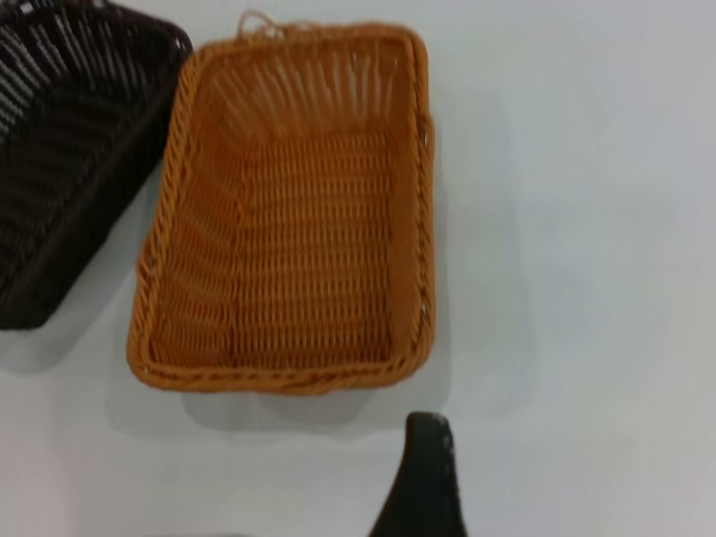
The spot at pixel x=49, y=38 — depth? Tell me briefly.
Approximately 61.9 cm.
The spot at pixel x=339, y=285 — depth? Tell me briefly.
Approximately 50.2 cm.
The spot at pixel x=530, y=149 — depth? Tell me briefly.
Approximately 53.9 cm.
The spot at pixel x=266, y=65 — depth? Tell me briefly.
Approximately 53.0 cm.
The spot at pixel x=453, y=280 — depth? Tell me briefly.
Approximately 49.6 cm.
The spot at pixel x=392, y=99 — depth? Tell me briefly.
Approximately 53.8 cm.
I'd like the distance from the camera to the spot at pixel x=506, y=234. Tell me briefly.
Around 50.7 cm.
